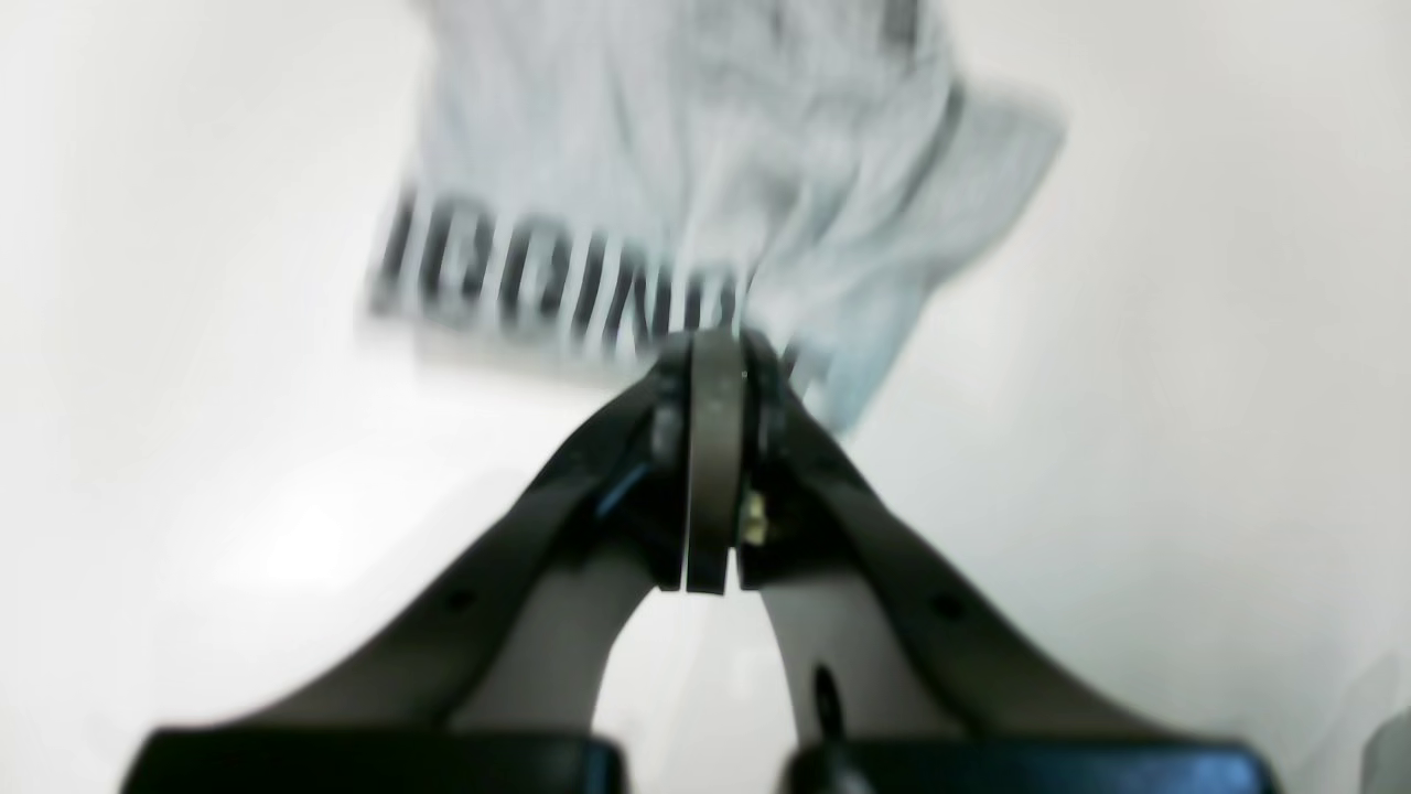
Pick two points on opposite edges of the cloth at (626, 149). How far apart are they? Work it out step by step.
Physical size ≈ 24.4 cm
Edges: (428, 98), (989, 243)
Size in pixels = √((989 - 428)² + (243 - 98)²) = 579 px
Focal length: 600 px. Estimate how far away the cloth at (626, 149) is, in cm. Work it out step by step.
Depth = focal length × physical size / size in pixels = 600 × 24.4 / 579 = 25.3 cm
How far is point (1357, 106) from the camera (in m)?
0.31
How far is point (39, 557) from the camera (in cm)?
19.3
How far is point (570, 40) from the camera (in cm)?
25.2
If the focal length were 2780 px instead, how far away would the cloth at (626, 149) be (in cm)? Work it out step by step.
Depth = focal length × physical size / size in pixels = 2780 × 24.4 / 579 = 117.2 cm
